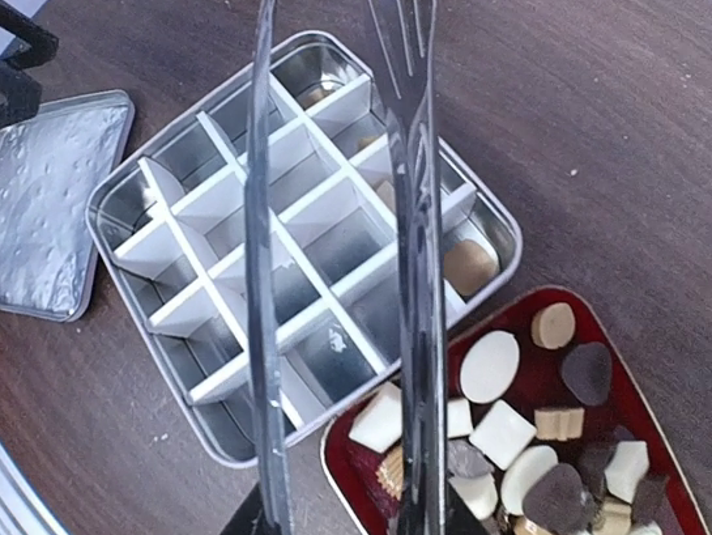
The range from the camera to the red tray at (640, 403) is 8.0 in.
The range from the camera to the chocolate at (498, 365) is 8.6 in.
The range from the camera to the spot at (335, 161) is 8.9 in.
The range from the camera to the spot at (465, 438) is 8.5 in.
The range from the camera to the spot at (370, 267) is 8.2 in.
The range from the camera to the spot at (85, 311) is 10.8 in.
